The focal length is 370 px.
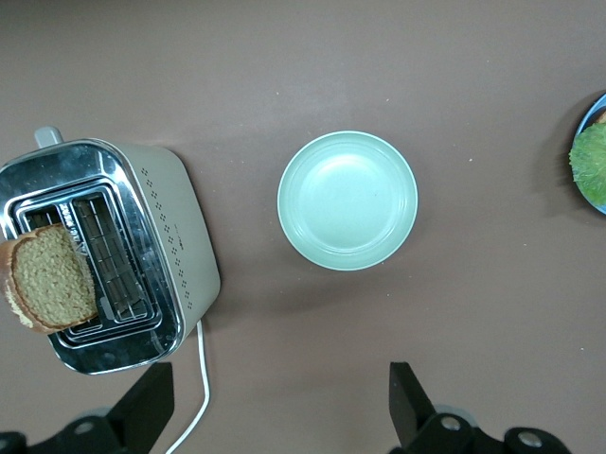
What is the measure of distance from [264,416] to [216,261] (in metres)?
0.276

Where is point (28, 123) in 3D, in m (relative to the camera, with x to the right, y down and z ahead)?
(-0.410, -0.160, 0.539)

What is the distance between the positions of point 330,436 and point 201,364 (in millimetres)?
249

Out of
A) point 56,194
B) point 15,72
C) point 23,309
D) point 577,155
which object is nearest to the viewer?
point 23,309

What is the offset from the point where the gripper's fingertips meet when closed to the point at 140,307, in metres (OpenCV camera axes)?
(-0.169, 0.021, 0.231)

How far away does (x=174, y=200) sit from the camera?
1.486 ft

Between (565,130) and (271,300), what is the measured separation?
1.629ft

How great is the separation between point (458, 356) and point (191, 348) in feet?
1.406

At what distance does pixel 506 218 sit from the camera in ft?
1.780

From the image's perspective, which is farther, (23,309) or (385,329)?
(385,329)

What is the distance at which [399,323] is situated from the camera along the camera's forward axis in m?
0.576

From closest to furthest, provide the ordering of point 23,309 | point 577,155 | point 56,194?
point 23,309, point 56,194, point 577,155

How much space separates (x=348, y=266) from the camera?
542 millimetres

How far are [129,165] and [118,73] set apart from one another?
23.4 cm

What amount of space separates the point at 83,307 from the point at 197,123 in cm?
28.8

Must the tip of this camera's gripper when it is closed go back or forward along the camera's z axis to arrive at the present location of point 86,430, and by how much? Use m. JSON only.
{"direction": "back", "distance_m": 0.063}

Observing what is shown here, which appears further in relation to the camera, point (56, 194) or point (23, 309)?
point (56, 194)

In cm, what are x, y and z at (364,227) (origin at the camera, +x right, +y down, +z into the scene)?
(8.6, -0.5, 54.4)

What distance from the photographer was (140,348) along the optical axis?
39.7 cm

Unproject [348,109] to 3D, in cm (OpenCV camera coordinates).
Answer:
(6.1, -17.4, 52.2)

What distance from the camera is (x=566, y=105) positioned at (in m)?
0.512

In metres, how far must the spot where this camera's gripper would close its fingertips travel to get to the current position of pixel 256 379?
0.477

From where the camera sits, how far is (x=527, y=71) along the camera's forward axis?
50.6 cm

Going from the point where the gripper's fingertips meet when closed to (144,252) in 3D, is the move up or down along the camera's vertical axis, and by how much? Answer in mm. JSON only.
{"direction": "up", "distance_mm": 41}

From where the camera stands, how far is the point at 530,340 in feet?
1.885

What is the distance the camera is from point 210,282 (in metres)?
0.509

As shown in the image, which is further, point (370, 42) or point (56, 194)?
point (370, 42)
